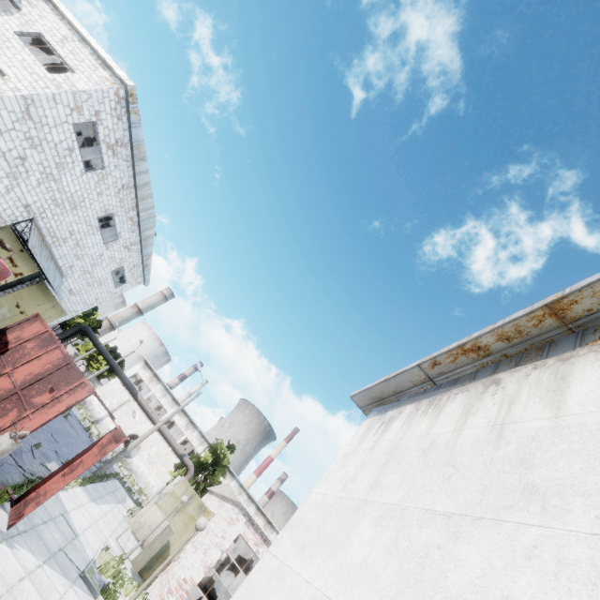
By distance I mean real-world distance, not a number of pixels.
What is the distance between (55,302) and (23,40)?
14560mm

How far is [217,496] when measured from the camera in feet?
65.9

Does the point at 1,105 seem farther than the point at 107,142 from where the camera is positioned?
No

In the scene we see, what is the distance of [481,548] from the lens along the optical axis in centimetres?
288

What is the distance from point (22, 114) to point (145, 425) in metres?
41.0

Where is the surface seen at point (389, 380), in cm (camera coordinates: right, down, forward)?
(222, 198, 743)

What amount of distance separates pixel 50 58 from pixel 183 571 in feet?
96.7

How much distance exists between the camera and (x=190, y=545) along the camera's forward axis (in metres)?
15.1

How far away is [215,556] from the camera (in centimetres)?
1312

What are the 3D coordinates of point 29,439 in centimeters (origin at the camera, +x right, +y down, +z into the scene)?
(-1250, 643, 1386)

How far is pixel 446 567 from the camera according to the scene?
298cm

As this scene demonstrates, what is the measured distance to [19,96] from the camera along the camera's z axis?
39.0 feet

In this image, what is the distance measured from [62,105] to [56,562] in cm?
1709

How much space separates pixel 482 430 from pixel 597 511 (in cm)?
185

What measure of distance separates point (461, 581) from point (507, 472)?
1.24 m

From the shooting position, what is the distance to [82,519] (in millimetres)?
13117

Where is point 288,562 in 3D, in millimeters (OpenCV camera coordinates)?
(-199, 4459, 5105)

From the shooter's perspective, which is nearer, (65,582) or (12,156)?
(65,582)

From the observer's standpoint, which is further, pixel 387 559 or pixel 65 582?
pixel 65 582

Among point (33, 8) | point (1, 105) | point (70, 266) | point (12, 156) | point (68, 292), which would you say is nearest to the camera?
point (1, 105)

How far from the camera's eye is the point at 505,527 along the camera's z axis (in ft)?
9.46

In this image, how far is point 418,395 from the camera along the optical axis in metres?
6.87

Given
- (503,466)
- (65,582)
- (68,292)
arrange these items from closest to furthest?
1. (503,466)
2. (65,582)
3. (68,292)
